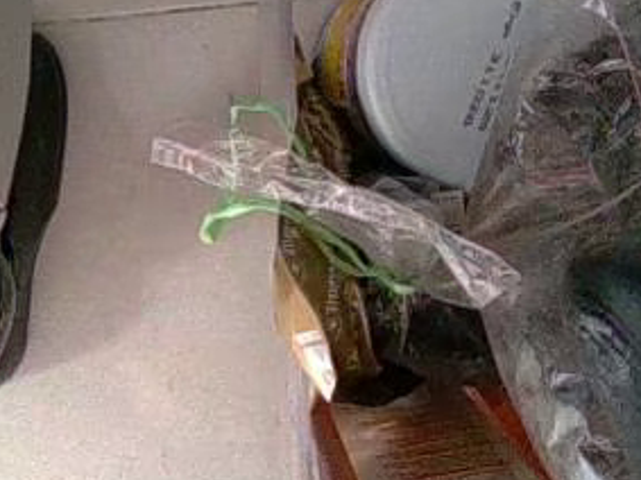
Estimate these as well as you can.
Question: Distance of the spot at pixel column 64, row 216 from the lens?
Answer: About 57.0 cm.

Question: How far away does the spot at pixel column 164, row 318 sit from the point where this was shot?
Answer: I'd estimate 58.6 cm.

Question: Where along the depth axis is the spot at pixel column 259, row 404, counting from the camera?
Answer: About 60.1 cm.

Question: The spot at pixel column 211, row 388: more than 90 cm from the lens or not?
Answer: Nope

